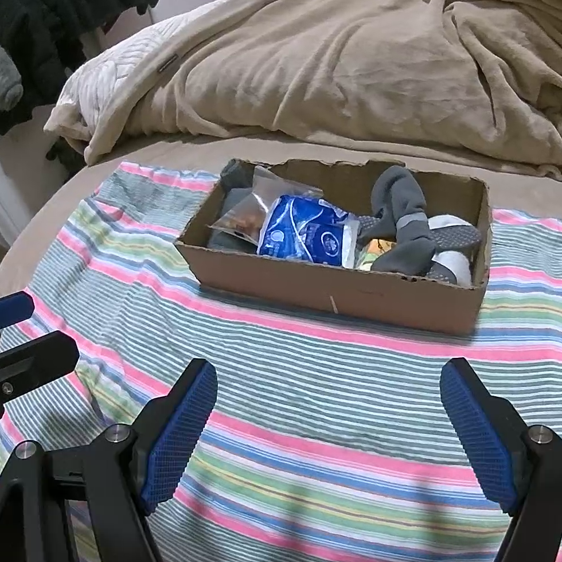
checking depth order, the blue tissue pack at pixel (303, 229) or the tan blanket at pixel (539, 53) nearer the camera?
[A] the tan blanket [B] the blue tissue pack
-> B
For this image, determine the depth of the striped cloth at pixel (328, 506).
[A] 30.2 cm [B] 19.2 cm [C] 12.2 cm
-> B
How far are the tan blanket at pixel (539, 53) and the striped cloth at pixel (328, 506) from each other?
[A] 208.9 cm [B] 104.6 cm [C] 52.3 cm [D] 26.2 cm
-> C
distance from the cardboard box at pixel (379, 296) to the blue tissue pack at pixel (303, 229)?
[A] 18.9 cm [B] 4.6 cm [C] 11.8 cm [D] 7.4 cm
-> D
